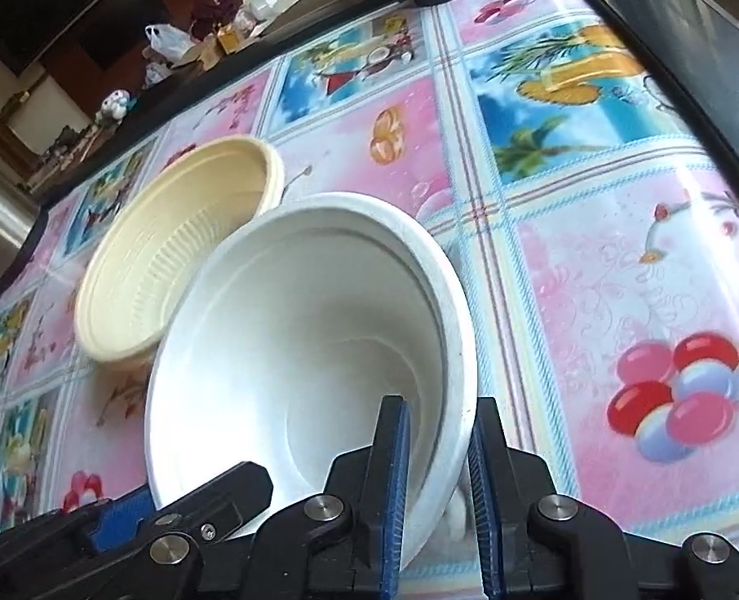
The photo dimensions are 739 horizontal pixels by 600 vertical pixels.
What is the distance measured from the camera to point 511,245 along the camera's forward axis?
187mm

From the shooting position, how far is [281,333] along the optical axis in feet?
0.615

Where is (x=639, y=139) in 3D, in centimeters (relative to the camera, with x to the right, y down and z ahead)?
(11.1, -6.8, 18.1)

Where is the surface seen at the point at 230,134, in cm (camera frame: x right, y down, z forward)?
(-11.5, -13.2, 38.1)

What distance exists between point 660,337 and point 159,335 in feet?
0.619

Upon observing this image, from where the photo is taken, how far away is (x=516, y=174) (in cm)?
20.5

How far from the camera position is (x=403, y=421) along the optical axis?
0.112 m

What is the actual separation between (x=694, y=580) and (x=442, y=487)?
6.0cm

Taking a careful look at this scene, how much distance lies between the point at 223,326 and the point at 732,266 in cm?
18.4

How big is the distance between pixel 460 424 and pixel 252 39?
79.29 inches

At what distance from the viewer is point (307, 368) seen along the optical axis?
0.188m

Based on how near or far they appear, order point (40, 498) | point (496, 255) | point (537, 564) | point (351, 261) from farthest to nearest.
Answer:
point (40, 498), point (496, 255), point (351, 261), point (537, 564)

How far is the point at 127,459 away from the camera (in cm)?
23.6

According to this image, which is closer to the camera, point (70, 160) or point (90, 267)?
point (90, 267)

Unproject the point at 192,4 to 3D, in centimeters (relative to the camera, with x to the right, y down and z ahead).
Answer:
(-85.1, -132.4, 191.3)

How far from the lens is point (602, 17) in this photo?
0.806 ft

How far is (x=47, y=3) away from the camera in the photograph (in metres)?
1.695

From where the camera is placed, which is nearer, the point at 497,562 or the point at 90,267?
the point at 497,562

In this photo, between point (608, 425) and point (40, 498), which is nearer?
point (608, 425)

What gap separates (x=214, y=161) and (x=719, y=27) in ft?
0.974

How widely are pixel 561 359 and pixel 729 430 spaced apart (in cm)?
5.9

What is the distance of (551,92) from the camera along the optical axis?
22.3 cm

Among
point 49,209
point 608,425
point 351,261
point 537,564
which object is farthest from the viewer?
point 49,209
